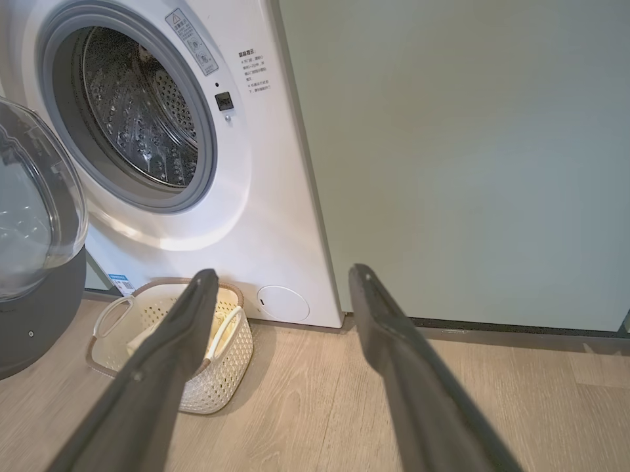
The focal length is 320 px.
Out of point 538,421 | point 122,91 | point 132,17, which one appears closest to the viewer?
point 132,17

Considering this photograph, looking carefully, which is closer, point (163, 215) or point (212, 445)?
point (212, 445)

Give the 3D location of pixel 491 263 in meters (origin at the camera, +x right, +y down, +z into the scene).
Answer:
(0.248, 0.040, 0.474)

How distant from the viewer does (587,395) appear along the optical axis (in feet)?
1.67

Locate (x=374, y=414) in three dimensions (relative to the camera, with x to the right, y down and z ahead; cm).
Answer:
(9.8, 29.7, 53.8)

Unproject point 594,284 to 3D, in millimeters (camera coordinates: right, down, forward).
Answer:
(378, 65, 454)

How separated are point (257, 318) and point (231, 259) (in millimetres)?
180

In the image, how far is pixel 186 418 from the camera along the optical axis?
1.911ft

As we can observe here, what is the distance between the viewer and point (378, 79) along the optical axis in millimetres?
360

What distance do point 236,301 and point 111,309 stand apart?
0.27m

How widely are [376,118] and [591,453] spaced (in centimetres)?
53.8

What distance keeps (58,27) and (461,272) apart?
2.264 ft

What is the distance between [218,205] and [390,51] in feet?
1.17

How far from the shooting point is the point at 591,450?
1.474ft

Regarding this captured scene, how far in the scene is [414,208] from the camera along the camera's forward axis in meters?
0.45

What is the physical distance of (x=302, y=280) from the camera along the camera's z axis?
1.957 feet

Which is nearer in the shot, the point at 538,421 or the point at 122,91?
the point at 538,421

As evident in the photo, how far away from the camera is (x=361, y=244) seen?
0.51 meters

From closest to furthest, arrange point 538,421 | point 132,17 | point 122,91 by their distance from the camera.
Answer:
point 132,17 < point 538,421 < point 122,91

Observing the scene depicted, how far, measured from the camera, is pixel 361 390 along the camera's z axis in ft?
1.89

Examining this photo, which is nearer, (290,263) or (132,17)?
(132,17)

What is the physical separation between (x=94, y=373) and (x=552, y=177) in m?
0.95

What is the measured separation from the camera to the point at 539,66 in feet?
1.05
